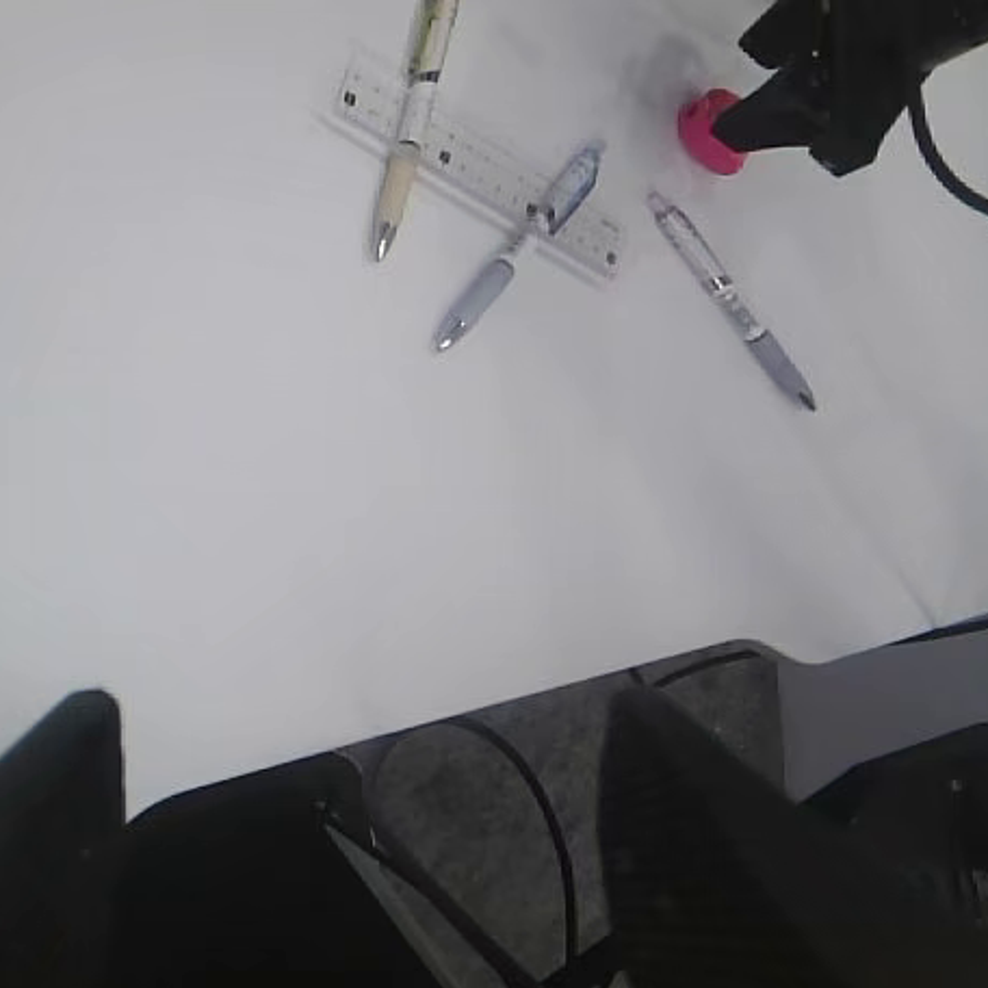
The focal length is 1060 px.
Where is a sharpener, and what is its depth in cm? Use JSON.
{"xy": [705, 124], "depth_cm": 56.4}
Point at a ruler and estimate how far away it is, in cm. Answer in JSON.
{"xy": [486, 174], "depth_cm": 50.6}
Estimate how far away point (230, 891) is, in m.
0.55
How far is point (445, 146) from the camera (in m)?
0.49
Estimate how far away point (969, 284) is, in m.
0.69
